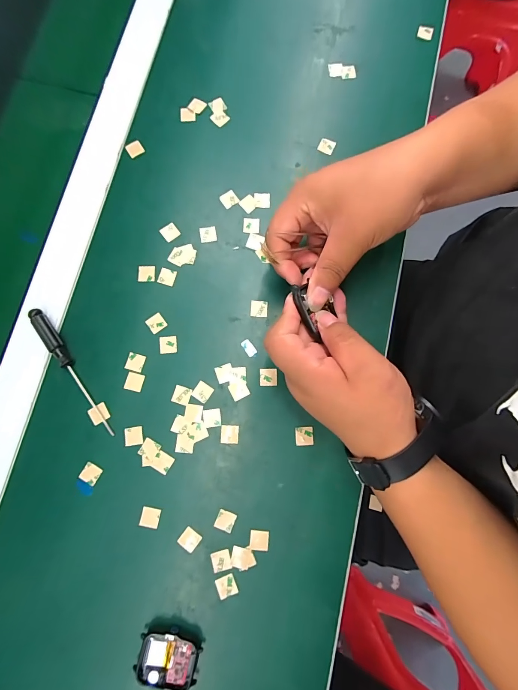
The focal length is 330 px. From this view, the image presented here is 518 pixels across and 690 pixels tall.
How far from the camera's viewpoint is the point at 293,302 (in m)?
0.254

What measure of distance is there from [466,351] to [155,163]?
337 millimetres

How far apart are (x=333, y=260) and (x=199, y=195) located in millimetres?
164

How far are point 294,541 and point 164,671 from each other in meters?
0.135

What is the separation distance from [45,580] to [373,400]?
0.302 metres

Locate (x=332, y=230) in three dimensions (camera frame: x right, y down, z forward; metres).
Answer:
(0.054, -0.084, 0.243)

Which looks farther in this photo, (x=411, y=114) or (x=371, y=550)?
(x=371, y=550)

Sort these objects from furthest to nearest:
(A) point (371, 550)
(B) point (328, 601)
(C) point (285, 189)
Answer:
(A) point (371, 550) > (C) point (285, 189) > (B) point (328, 601)

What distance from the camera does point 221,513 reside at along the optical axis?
0.277 metres

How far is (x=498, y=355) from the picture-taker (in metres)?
0.241

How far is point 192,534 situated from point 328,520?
11.5 cm

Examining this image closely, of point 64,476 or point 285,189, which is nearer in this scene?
point 64,476

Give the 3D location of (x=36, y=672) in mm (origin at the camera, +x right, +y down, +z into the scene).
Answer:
(-173, 255, 256)

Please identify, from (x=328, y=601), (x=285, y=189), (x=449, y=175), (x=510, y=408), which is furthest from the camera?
(x=285, y=189)

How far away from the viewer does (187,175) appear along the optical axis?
33.0cm

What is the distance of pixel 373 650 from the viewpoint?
2.191 feet

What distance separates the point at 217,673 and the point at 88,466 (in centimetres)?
19.4

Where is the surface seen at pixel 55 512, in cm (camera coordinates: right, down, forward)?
(-17.3, 14.3, 28.0)

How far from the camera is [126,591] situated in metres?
0.267

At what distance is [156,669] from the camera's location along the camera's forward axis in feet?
0.827

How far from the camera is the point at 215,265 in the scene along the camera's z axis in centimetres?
31.5

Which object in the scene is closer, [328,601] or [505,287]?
[505,287]

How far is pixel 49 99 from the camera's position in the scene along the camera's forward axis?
0.342 m
